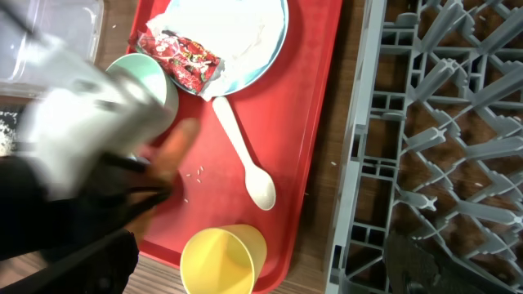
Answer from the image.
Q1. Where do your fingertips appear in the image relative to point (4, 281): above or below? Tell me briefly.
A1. The fingertips appear above point (4, 281) in the image.

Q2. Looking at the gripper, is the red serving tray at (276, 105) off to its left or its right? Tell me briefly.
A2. Looks like right.

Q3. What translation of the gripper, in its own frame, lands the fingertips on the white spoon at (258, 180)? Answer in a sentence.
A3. It's 0.002 m to the left, 0.099 m down and 0.201 m forward.

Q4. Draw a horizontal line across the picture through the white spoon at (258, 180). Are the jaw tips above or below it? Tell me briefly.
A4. In the picture, the jaw tips are below the white spoon at (258, 180).

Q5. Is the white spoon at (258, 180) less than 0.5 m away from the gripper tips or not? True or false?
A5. True

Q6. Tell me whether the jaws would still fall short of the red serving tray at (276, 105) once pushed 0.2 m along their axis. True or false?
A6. True

